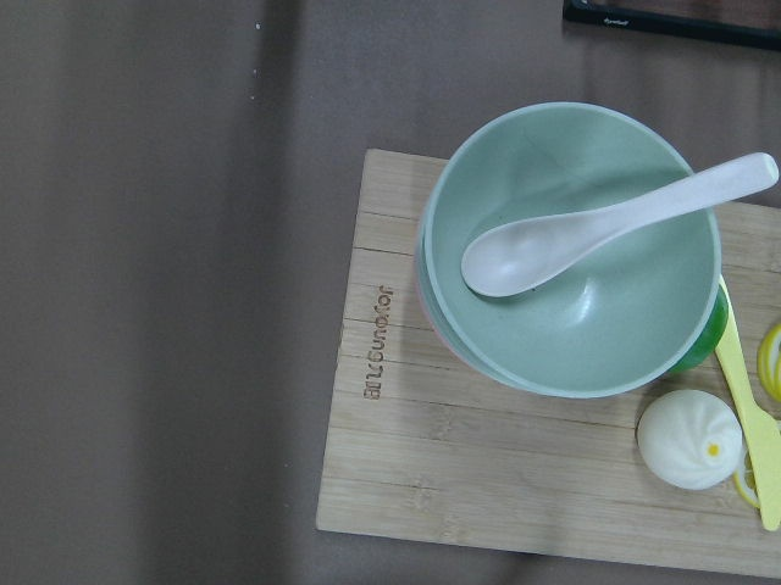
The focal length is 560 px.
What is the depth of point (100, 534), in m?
0.35
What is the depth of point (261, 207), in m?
0.36
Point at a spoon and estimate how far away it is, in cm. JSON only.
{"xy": [516, 256], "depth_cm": 29.4}
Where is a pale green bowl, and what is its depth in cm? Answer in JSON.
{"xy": [598, 332], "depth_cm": 29.3}
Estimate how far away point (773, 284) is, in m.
0.37
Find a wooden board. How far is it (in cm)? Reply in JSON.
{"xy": [448, 456], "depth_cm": 35.4}
